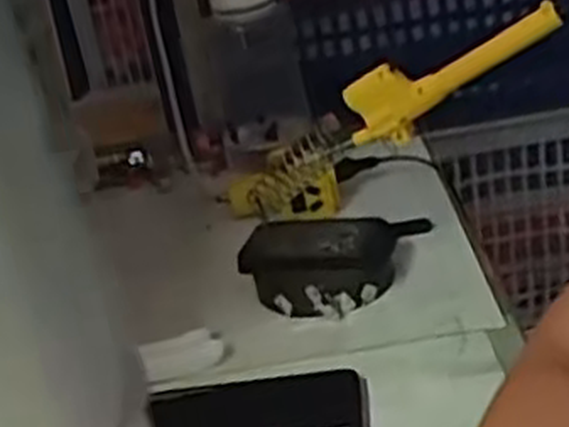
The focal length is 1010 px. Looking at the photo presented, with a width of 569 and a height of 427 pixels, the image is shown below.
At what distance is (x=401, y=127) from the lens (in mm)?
661

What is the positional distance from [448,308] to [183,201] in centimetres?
32.4

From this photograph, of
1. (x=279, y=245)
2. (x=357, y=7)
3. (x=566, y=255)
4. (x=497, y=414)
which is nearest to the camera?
(x=497, y=414)

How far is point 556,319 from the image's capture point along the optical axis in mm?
377

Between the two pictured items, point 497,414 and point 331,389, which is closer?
point 497,414

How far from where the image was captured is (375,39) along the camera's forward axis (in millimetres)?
1638

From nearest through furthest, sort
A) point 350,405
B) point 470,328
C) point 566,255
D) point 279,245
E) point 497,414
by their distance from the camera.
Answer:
point 497,414 → point 350,405 → point 470,328 → point 279,245 → point 566,255

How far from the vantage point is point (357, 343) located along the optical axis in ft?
2.106

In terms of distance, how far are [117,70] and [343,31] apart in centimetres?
57.9

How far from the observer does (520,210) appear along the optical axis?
1715 mm

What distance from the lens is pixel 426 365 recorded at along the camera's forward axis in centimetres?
61.1

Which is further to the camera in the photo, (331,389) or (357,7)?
(357,7)

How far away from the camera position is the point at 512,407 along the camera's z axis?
36.2 centimetres

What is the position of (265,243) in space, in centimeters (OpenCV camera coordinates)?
(-1.3, 2.1, 70.9)

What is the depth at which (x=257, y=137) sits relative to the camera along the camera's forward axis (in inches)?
34.85

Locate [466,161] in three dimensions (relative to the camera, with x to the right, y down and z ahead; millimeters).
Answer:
(285, -81, 1607)

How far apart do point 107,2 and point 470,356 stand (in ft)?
4.608

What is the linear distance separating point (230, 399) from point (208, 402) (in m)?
0.013

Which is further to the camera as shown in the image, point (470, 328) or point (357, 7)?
point (357, 7)

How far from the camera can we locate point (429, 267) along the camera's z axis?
0.733 meters

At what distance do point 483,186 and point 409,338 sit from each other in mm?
1048

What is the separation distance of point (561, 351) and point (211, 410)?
26.4cm

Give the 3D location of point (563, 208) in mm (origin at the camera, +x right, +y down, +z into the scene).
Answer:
(472, -8, 1749)
